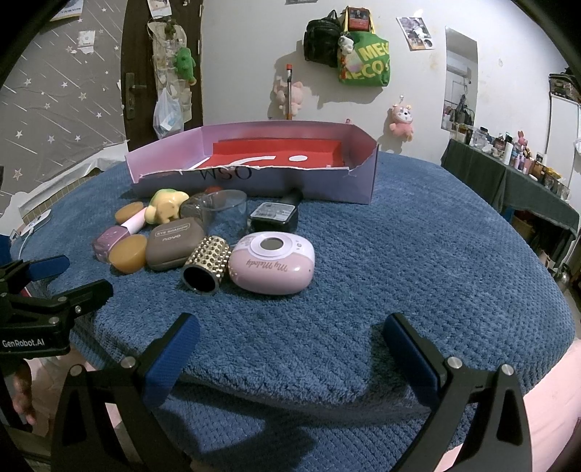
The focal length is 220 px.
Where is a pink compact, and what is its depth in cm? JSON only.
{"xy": [269, 263], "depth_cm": 12.1}
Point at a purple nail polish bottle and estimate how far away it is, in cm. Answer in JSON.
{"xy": [113, 235], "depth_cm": 15.5}
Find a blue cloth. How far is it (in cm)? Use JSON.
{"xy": [428, 253], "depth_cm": 16.1}
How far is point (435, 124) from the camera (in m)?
1.133
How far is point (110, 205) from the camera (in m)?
0.253
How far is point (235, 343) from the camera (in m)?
0.105
